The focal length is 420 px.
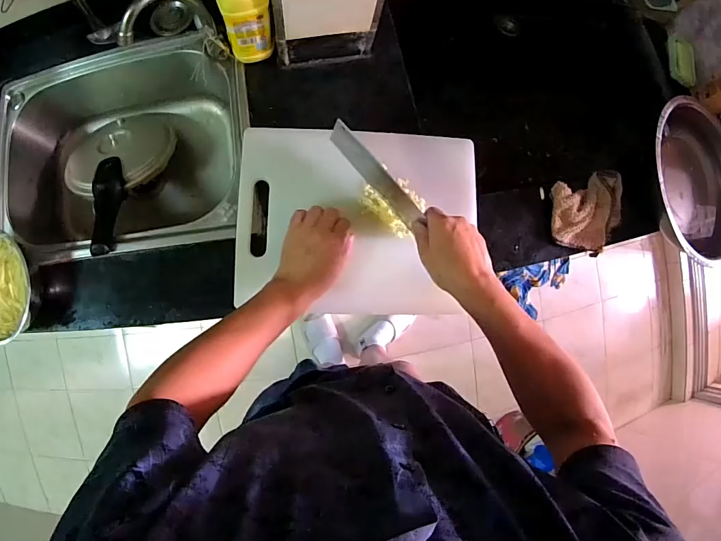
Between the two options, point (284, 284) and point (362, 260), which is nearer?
point (284, 284)

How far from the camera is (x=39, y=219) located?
671 millimetres

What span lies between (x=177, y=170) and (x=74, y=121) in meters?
0.270

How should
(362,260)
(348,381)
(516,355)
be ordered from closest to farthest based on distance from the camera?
(516,355)
(348,381)
(362,260)

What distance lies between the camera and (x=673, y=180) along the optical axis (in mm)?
633

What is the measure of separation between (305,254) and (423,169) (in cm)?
23.1

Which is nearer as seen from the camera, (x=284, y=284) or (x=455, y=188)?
(x=284, y=284)

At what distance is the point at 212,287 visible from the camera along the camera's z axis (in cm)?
59.3

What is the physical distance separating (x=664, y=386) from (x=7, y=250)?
83.99 inches

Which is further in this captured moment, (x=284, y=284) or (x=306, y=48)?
(x=306, y=48)

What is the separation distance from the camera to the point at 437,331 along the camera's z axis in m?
1.344

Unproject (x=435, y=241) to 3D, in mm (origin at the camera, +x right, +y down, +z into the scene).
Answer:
(88, -33, 490)

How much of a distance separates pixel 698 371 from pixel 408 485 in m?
1.716

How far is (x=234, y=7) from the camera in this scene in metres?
0.435

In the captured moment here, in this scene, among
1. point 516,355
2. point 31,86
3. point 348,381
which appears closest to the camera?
point 516,355

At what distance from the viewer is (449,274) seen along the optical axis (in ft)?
1.541

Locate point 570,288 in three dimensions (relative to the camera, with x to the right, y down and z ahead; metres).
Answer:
(0.774, 0.084, 1.405)

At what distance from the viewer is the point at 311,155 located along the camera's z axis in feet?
1.942

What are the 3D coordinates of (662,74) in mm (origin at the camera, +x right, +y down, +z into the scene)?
(713, -408, 694)

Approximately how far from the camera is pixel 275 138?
590mm

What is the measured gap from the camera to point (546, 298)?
1403 mm

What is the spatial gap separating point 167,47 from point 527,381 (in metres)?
0.719

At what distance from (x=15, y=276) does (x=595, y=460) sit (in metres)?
0.787
